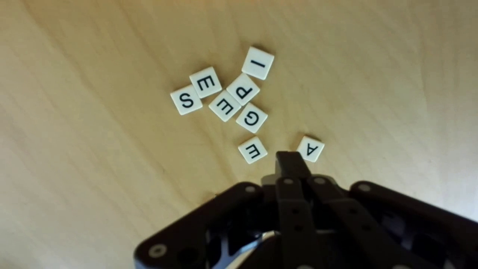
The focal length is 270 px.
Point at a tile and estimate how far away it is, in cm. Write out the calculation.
Pixel: (312, 149)
Edges: (299, 144), (320, 154)
Apparent size = sqrt((320 - 299)^2 + (154 - 144)^2) = 23 px
Real size ≈ 2.0 cm
Depth = focal length * real size / apparent size = 270 * 2.0 / 23 = 23.5 cm
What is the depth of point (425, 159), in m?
0.238
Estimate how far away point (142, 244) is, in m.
0.088
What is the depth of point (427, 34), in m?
0.199
